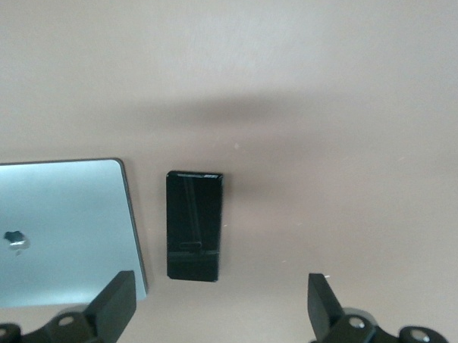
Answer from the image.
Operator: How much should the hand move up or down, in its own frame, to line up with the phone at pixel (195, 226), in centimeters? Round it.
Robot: 4 centimeters down.
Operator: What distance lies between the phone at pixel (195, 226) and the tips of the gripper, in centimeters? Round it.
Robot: 23 centimeters.
